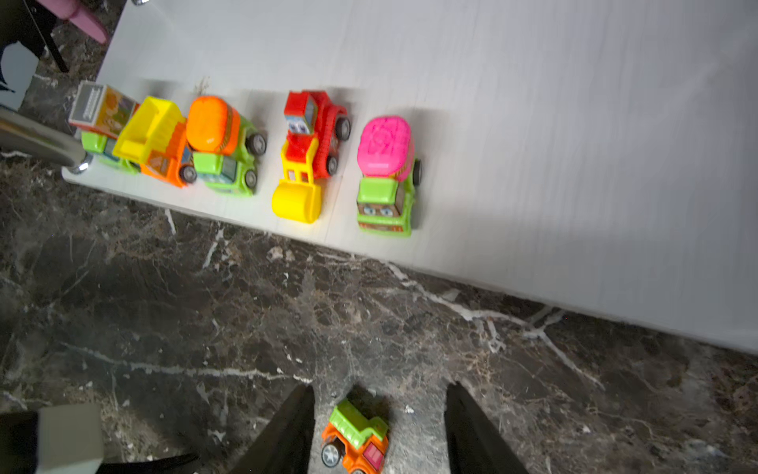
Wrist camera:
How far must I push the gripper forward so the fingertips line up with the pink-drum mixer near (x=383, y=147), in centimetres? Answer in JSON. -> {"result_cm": 6.6}
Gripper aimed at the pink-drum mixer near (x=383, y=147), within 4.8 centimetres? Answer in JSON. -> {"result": false}
